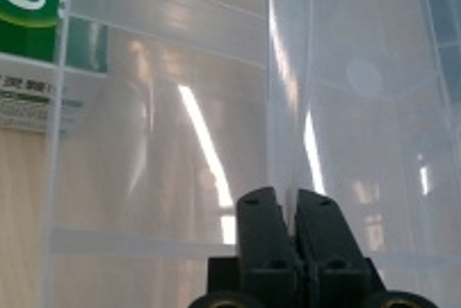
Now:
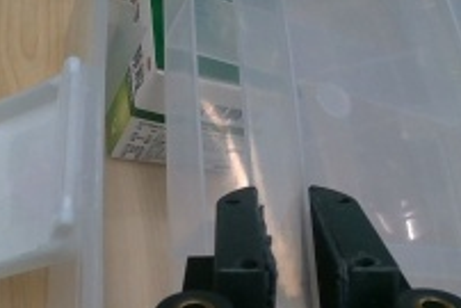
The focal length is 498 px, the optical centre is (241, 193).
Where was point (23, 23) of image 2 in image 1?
out of view
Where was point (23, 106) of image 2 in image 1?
out of view
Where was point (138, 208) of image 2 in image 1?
out of view
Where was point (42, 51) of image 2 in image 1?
out of view
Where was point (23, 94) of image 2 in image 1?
out of view
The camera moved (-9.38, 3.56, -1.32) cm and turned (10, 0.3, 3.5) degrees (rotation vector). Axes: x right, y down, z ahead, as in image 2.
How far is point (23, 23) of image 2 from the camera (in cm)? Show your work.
In image 1: out of view, so can't triangulate
Estimated depth ~ 28.3 cm
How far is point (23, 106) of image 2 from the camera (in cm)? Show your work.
In image 1: out of view, so can't triangulate
Estimated depth ~ 18.7 cm
